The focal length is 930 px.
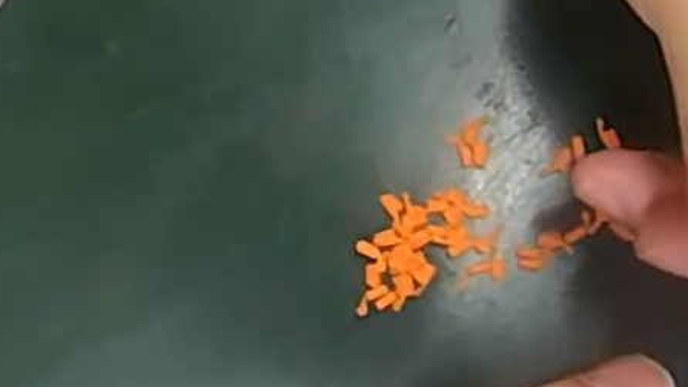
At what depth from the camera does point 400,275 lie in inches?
8.86

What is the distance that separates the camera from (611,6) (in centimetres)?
24.0

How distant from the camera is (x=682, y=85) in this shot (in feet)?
0.518

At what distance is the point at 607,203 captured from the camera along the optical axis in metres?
0.183
